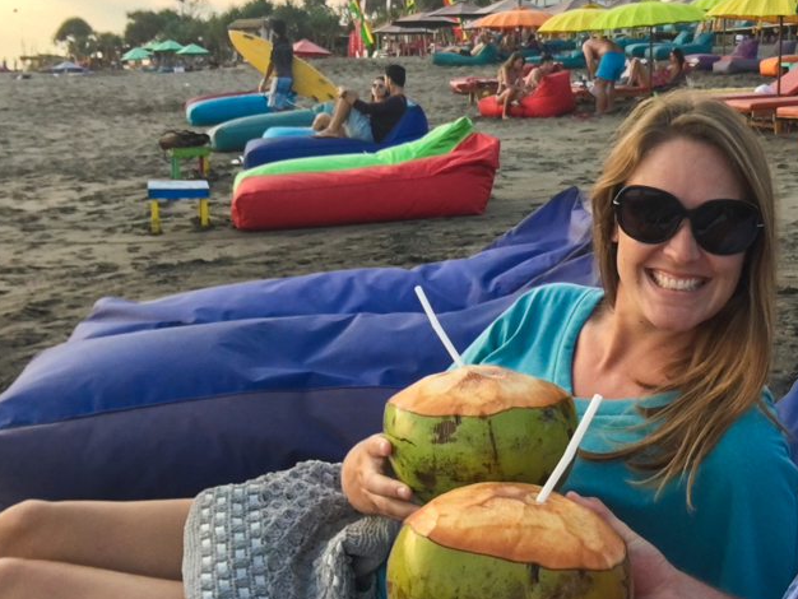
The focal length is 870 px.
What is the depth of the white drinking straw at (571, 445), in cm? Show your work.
Endpoints: (601, 395), (540, 503)
True size ~ 16.3 cm
Size in pixels = sqrt((601 - 540)**2 + (503 - 395)**2) = 124 px
Distance = focal length * true size / size in pixels = 870 * 16.3 / 124 = 114.4 cm
